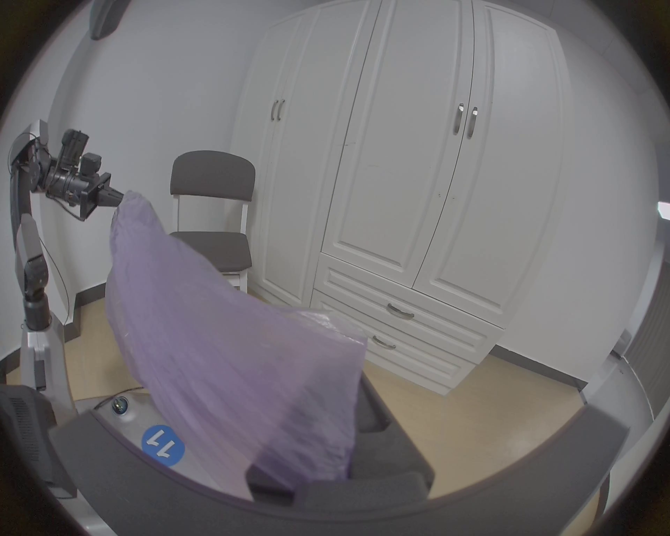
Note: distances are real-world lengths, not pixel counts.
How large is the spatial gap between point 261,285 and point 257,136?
2.763 feet

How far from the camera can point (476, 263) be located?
1.636 feet

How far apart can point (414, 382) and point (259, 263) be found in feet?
3.41

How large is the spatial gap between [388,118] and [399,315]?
71.9 centimetres

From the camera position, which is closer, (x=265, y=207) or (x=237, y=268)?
(x=237, y=268)

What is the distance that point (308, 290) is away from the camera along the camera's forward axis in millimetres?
872

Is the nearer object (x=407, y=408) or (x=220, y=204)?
(x=407, y=408)

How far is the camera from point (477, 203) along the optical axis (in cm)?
45.2

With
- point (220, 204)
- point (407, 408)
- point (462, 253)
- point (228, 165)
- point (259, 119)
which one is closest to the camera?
point (462, 253)

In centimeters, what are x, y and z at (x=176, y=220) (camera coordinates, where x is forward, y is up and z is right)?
(64.8, 21.9, -72.8)

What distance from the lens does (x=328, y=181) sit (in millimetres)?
669

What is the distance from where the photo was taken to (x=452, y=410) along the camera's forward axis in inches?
23.82

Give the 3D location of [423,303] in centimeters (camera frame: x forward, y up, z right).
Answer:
(61.5, -12.9, 32.5)

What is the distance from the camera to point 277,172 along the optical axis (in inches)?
30.30

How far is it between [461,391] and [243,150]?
176.4 centimetres

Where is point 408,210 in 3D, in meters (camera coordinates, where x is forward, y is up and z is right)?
(0.565, 0.193, 0.247)

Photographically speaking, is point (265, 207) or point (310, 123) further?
point (265, 207)

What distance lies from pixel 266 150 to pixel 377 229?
2.227 ft

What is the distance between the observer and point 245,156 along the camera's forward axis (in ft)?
2.77

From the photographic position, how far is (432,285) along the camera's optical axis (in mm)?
590

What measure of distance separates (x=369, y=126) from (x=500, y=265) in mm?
648

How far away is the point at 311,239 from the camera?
0.78 meters

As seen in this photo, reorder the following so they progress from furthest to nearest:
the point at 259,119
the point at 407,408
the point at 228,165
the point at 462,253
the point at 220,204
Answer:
the point at 220,204 → the point at 259,119 → the point at 228,165 → the point at 407,408 → the point at 462,253
